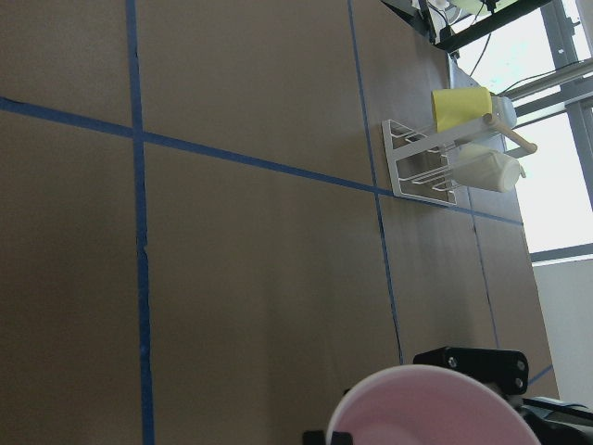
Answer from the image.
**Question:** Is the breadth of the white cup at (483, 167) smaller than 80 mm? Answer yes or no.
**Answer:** Yes

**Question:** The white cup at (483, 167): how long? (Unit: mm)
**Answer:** 95 mm

